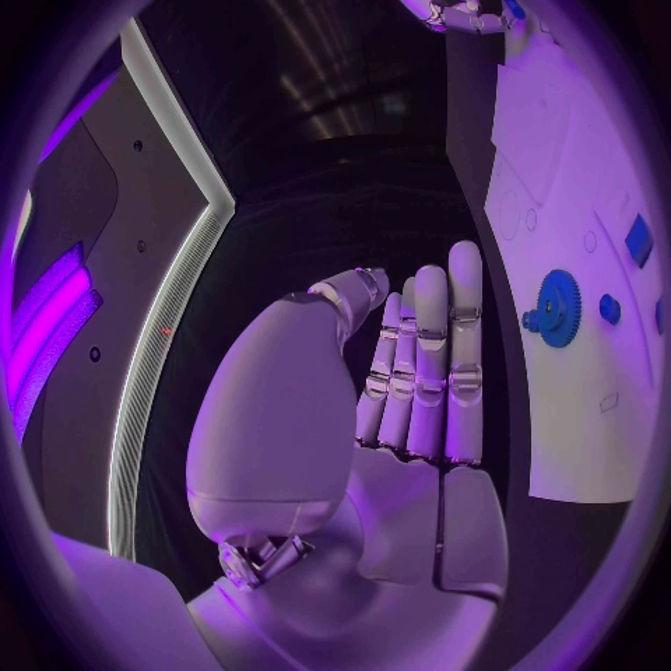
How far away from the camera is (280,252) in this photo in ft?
3.412

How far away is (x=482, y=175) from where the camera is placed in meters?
0.271

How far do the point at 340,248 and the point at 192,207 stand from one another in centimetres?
146.7

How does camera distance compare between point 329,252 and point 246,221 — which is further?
point 246,221

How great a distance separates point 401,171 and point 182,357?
173.0 cm

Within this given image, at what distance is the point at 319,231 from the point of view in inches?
39.41

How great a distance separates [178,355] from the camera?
3.442ft

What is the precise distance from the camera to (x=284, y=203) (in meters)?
1.209

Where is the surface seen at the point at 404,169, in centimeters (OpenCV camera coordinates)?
(42.3, -84.1, 98.4)

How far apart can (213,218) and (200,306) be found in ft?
2.432

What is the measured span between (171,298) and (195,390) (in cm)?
65.8

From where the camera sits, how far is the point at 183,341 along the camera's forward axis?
3.509 ft

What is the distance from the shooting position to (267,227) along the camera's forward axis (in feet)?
3.839

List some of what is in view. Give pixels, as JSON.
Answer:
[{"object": "gear", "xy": [559, 308]}]

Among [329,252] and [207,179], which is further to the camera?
[207,179]

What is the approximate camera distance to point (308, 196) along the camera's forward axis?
1.146 meters

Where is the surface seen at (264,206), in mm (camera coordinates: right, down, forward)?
(-564, -807, 1284)

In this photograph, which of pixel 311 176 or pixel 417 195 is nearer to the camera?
pixel 417 195
